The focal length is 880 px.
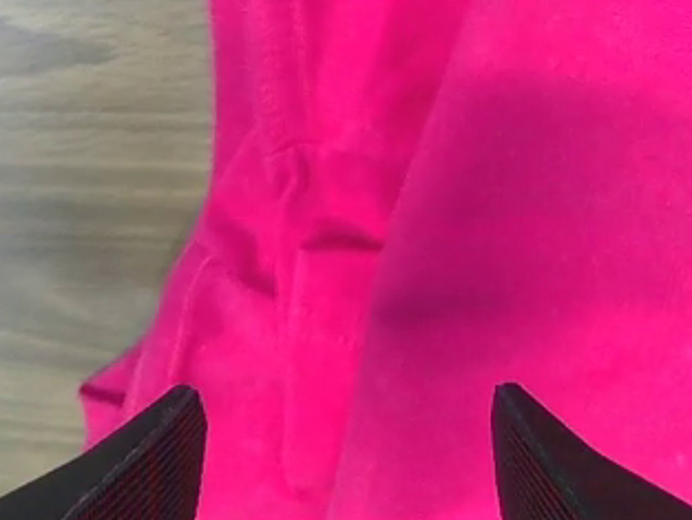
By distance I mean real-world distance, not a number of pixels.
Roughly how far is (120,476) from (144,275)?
0.137 meters

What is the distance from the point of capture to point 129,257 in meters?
0.236

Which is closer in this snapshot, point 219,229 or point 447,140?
point 447,140

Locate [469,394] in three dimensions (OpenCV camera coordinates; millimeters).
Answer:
(27, 29, 186)

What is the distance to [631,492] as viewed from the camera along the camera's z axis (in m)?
0.095

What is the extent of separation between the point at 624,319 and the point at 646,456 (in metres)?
0.033

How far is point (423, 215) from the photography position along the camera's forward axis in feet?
0.568

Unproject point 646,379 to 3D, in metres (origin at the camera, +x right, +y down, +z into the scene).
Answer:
(0.062, 0.025, 0.178)

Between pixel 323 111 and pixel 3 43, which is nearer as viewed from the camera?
pixel 323 111

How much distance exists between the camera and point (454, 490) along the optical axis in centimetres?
19.5

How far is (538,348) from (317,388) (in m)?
0.060

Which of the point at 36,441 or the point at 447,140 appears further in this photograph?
the point at 36,441

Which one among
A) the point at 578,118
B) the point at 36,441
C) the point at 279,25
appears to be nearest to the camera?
the point at 578,118

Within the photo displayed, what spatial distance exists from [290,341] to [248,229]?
1.15 inches

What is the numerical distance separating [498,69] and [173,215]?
99 mm

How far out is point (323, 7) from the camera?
0.607ft

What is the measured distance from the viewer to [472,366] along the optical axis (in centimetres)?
18.4

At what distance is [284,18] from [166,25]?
3.4 cm

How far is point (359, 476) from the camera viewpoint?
0.631 ft

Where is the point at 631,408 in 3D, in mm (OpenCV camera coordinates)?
(60, 31, 181)

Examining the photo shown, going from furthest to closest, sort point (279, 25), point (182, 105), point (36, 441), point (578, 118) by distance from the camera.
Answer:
point (36, 441)
point (182, 105)
point (279, 25)
point (578, 118)

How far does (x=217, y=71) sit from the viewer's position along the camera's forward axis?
205 millimetres

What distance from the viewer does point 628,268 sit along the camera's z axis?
170 mm
